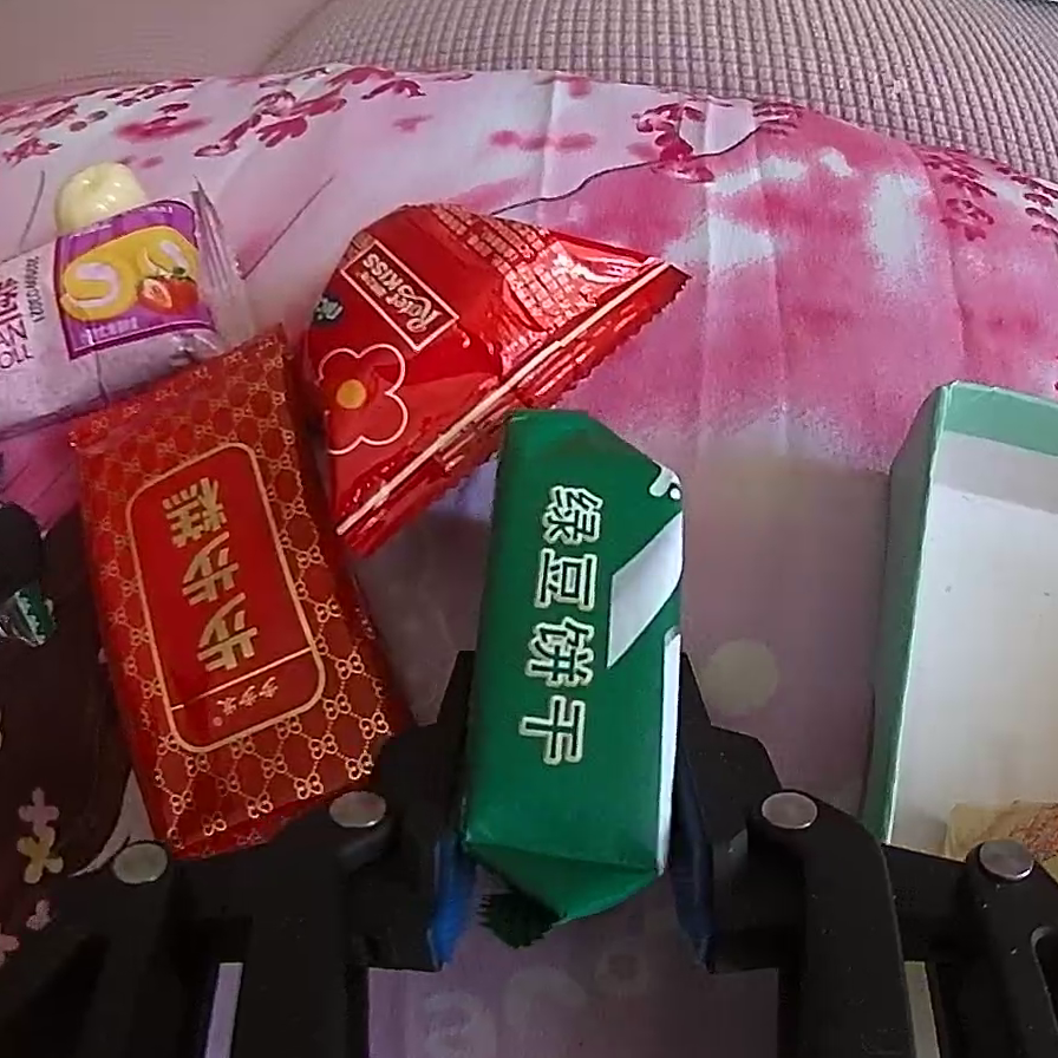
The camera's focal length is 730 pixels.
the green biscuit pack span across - 1.0 inches.
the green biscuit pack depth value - 3.5 inches.
